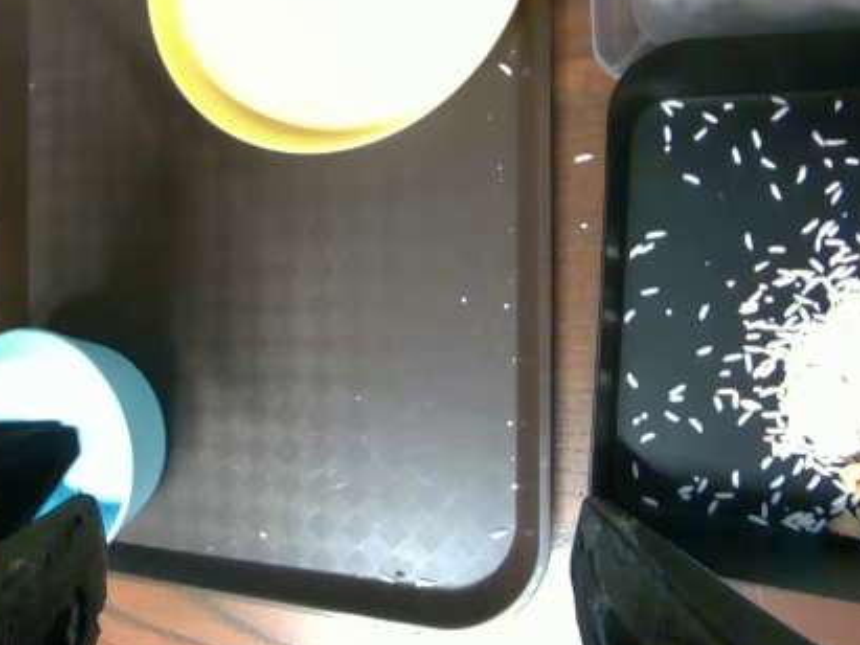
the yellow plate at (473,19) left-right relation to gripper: right
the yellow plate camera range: 29 centimetres
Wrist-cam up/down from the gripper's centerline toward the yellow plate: up
